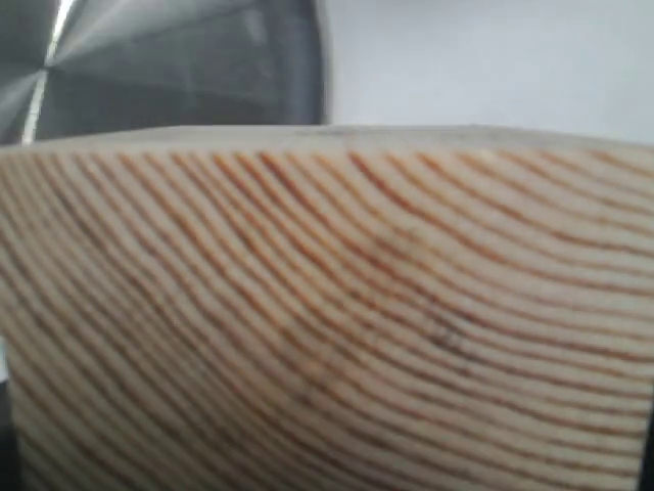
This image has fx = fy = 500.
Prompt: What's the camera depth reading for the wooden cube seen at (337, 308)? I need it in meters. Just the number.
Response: 0.053

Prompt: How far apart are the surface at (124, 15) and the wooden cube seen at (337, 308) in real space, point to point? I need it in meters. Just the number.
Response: 0.214

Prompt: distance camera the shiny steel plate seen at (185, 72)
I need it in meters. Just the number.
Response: 0.224

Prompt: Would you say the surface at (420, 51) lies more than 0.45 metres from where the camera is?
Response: no

